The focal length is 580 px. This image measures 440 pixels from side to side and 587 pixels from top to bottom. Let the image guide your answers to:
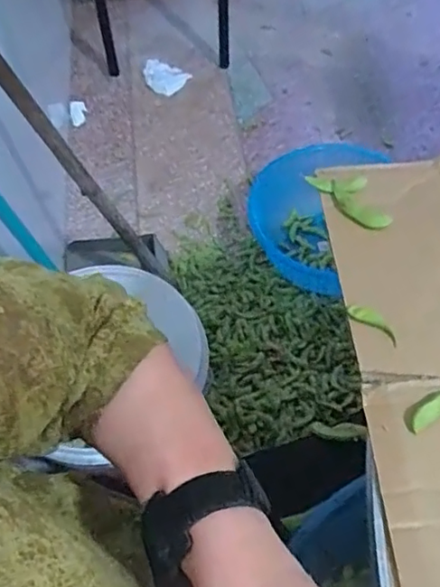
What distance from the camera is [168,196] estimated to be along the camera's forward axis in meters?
1.591

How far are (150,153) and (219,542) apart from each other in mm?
1551

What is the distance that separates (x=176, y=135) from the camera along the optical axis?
1737 millimetres

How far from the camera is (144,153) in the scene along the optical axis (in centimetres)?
170.8

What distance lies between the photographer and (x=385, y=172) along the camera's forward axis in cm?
53.4

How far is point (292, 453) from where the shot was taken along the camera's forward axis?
59.6 centimetres

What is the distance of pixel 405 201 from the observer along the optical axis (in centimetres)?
50.4

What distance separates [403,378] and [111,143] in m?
1.469

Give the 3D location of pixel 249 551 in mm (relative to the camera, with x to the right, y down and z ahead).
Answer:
(15, 122, 267)

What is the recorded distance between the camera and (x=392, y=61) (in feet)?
6.305

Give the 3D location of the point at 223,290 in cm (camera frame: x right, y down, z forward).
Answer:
(1.1, -0.5, 133.7)

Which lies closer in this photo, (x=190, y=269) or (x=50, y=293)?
(x=50, y=293)

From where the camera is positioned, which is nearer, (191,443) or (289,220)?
(191,443)

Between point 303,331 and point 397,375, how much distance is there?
831 millimetres

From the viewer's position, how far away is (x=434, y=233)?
0.480m

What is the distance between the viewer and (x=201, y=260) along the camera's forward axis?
4.744 feet

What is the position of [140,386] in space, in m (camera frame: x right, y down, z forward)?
(-0.044, 0.052, 0.323)

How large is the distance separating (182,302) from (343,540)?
0.479m

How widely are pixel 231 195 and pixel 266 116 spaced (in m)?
0.333

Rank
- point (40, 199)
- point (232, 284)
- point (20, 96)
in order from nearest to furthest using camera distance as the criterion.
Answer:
point (20, 96)
point (232, 284)
point (40, 199)

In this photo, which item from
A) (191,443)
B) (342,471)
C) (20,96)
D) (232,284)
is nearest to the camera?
(191,443)

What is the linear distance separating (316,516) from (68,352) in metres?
0.335

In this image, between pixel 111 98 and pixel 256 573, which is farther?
pixel 111 98
